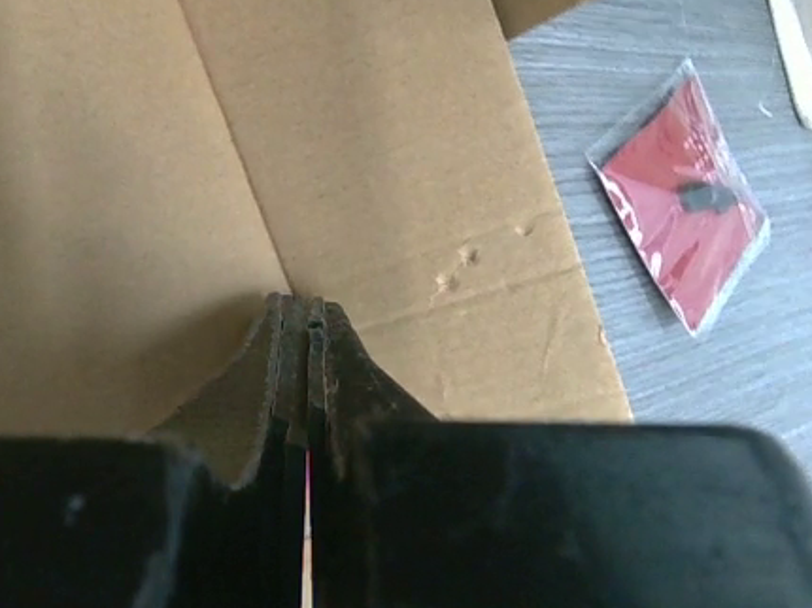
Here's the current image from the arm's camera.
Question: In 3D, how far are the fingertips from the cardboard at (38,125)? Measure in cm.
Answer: 6.3 cm

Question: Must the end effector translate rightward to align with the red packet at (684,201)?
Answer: yes

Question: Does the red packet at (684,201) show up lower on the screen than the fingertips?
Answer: no

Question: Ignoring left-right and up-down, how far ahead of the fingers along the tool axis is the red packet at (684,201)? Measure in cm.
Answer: 7.4 cm

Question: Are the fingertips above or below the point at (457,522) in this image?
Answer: above

